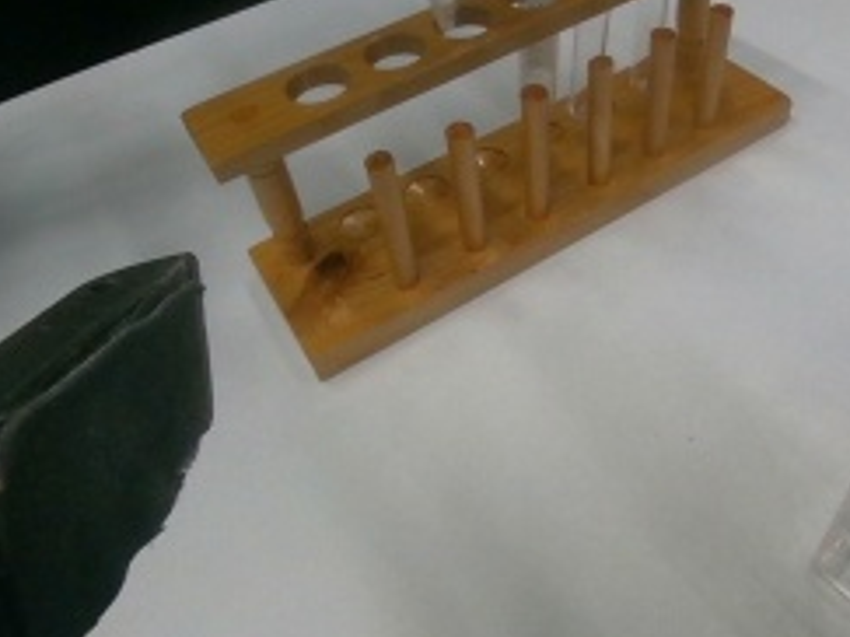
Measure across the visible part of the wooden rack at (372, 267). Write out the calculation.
Real size ≈ 21.1 cm
Edges: (253, 245), (729, 7)
Size in pixels = √((729 - 253)² + (245 - 7)²) = 532 px
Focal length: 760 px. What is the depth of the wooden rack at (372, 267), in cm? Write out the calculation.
Distance from the camera = focal length × real size / size in pixels = 760 × 21.1 / 532 = 30.1 cm
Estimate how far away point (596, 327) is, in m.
0.28
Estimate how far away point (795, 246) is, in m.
0.30
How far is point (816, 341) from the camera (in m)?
0.27
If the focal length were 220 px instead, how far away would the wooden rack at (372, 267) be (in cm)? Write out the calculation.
Distance from the camera = focal length × real size / size in pixels = 220 × 21.1 / 532 = 8.7 cm
